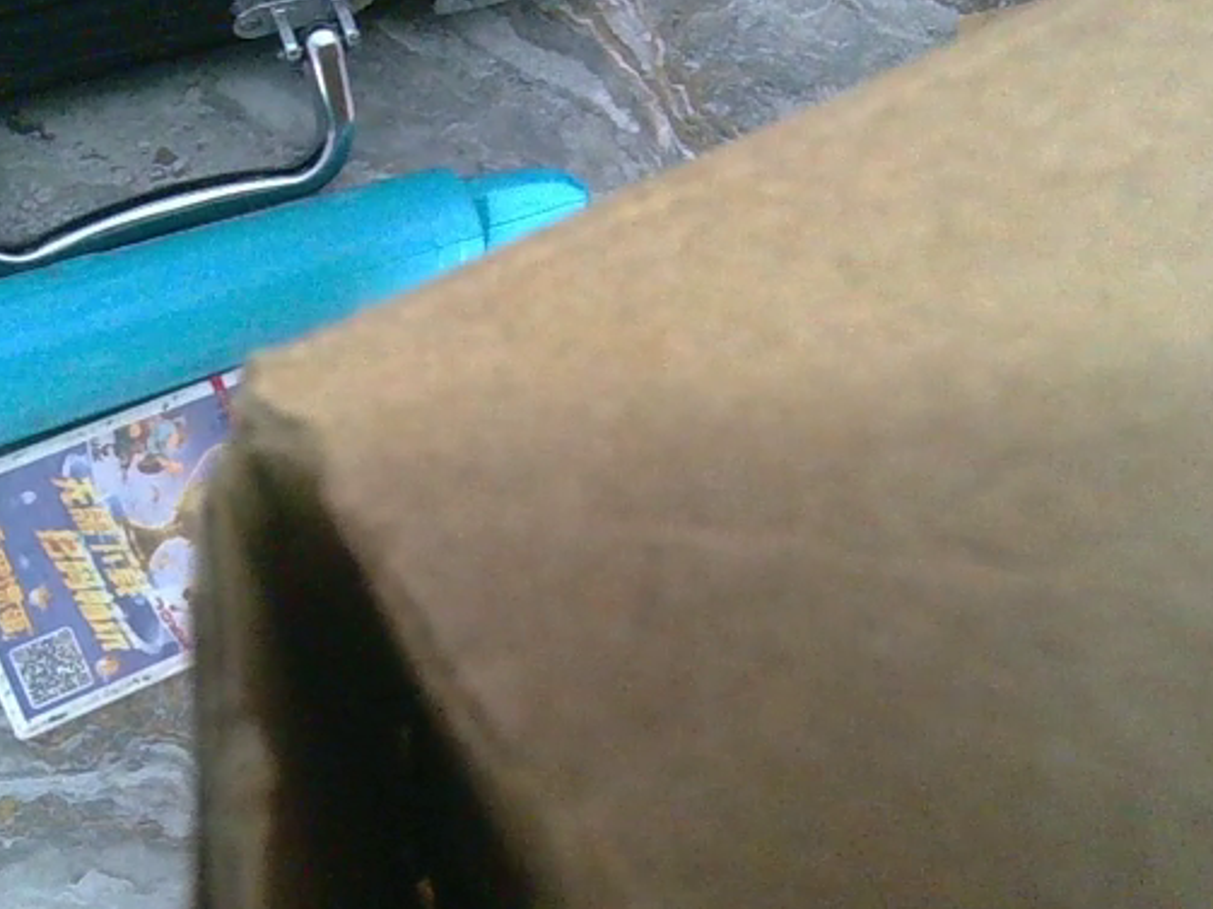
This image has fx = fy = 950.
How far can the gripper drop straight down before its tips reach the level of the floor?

About 14.9 cm.

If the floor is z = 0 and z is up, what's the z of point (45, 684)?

About 1.9 cm.

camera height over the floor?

About 24.2 cm.

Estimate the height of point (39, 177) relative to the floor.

About 0.0 cm.

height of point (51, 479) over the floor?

About 1.9 cm.

